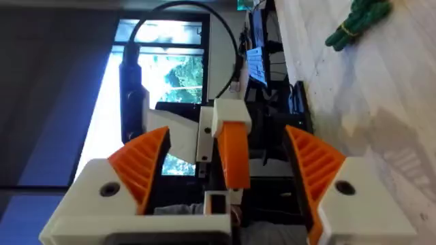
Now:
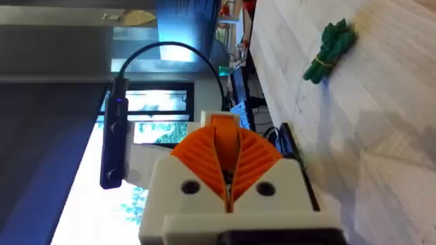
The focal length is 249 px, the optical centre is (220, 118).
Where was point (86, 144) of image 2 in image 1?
[103, 75]
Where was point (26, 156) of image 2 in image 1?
[47, 84]
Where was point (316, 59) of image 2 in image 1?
[342, 26]
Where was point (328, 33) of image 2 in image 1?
[359, 1]
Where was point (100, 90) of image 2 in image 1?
[112, 18]
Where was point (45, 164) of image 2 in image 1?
[66, 93]
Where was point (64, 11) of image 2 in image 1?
out of view
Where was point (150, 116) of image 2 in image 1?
[164, 49]
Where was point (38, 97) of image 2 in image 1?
[51, 24]
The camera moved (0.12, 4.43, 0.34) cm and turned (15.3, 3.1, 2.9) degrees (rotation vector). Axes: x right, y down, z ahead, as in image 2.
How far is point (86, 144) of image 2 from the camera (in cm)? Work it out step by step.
Same point in image 1: (103, 75)
Lens distortion: small
With the camera's turn undone = (103, 75) rotated by (-15.3, -3.1, -2.9) degrees = (87, 148)
Shift in y = 148 − 144 = 4 px, too small to triangulate
Estimated depth ≈ 262.5 cm
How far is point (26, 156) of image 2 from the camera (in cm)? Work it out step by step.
Same point in image 1: (47, 84)
Lens distortion: small
With the camera's turn undone = (47, 84) rotated by (-15.3, -3.1, -2.9) degrees = (26, 160)
Shift in y = 160 − 156 = 4 px, too small to triangulate
Estimated depth ≈ 245.6 cm
